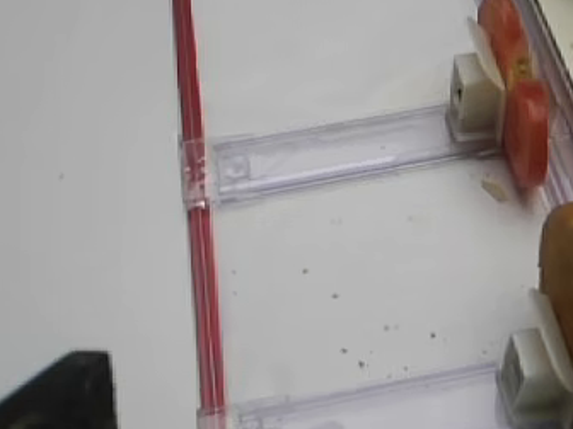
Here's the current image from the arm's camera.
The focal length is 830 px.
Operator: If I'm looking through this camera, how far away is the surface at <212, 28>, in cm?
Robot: The depth is 46.5 centimeters.
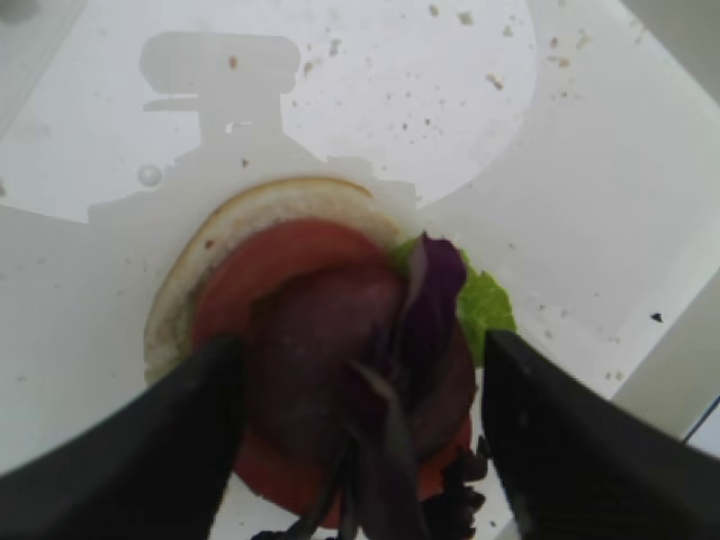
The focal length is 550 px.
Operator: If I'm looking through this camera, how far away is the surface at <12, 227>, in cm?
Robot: The depth is 14.2 centimeters.
